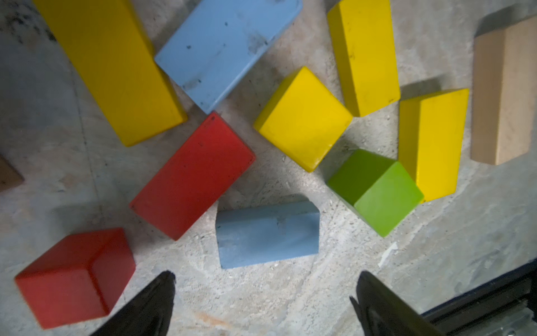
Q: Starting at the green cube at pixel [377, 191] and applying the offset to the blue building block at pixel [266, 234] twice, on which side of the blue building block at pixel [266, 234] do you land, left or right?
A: left
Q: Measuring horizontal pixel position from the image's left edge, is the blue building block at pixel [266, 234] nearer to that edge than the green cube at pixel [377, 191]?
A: yes
